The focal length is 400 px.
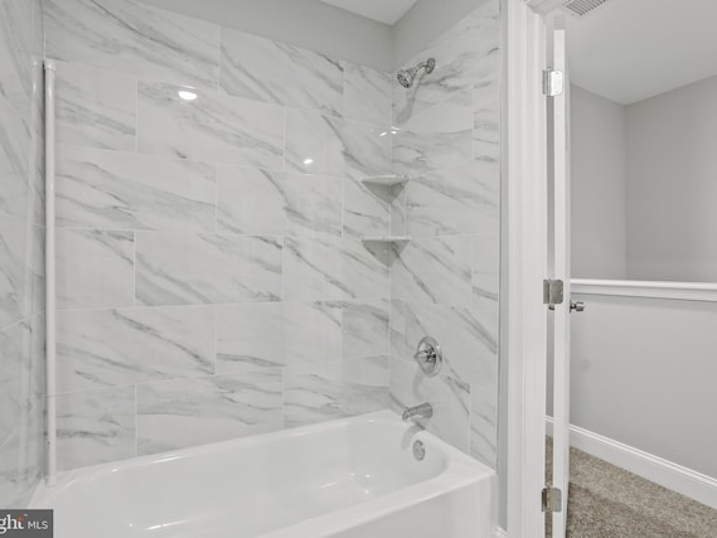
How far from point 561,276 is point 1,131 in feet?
5.85

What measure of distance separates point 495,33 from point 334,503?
6.98 feet

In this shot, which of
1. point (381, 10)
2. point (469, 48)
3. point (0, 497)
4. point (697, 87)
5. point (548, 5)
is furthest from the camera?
point (697, 87)

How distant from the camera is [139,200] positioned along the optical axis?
5.40ft

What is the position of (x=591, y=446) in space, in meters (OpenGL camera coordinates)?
(1.54, -1.18, -2.58)

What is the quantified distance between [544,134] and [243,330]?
1.50 metres

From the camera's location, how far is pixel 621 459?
2.41 metres

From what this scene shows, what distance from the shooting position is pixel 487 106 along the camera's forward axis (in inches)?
62.1

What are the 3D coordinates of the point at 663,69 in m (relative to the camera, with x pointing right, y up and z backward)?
(2.32, 1.51, -2.95)

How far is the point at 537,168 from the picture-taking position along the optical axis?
1.44 meters

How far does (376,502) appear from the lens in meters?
1.33

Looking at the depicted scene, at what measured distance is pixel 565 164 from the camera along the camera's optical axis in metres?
1.48

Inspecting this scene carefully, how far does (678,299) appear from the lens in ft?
7.09

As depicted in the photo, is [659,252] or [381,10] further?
[659,252]

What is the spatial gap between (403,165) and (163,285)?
4.27 feet

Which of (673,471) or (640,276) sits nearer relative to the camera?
(673,471)

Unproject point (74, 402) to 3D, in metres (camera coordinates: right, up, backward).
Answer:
(-1.08, -0.51, -1.55)

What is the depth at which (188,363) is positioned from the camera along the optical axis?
1732 millimetres

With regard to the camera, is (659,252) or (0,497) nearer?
(0,497)

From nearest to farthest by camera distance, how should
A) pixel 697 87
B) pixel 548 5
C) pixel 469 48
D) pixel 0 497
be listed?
pixel 0 497 < pixel 548 5 < pixel 469 48 < pixel 697 87

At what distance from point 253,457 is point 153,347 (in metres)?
0.66

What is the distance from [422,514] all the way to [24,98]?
1.87 metres

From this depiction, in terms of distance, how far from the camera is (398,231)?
2147 mm
